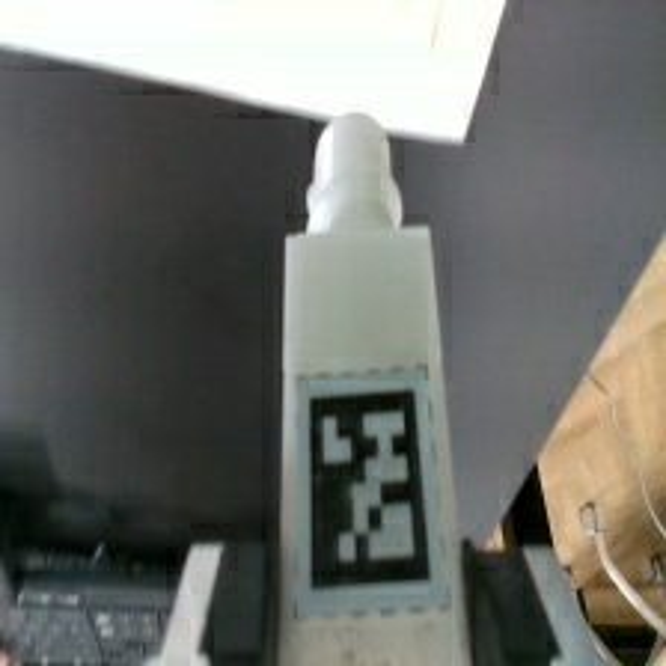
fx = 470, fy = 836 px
* **nearest to cam (the point at (x=385, y=66)|the point at (x=599, y=578)):** the point at (x=385, y=66)
* **the point at (x=584, y=521) depth value:** 73.1 in
* **farther item, the point at (x=509, y=153) vs the point at (x=599, y=557):** the point at (x=599, y=557)
* **3D dist the point at (x=509, y=153) to the point at (x=263, y=90):** 5.1 in
* **the point at (x=263, y=90) depth (from camera):** 7.1 in
* **range to the point at (x=46, y=28):** 6.6 in
